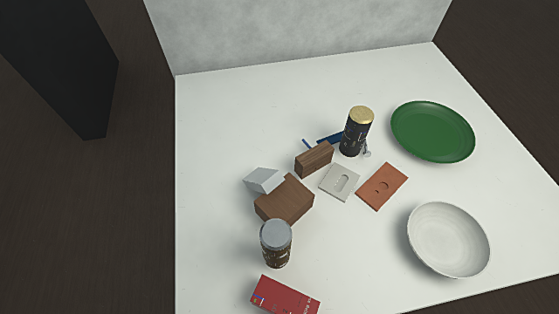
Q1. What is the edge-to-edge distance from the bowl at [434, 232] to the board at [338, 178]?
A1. About 127 mm.

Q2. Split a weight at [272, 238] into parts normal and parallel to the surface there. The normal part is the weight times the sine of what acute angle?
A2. About 90°.

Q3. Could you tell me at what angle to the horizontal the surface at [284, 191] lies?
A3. About 0°.

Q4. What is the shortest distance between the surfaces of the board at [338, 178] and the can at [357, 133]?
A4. About 32 mm.

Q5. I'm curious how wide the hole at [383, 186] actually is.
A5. About 21 mm.

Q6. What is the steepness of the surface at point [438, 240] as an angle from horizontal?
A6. About 0°.

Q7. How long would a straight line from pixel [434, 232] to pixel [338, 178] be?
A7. About 225 mm.

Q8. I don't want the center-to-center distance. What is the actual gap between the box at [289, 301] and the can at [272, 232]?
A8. About 24 mm.

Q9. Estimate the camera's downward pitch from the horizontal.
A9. About 56°.

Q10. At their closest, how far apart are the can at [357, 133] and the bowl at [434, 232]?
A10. About 177 mm.

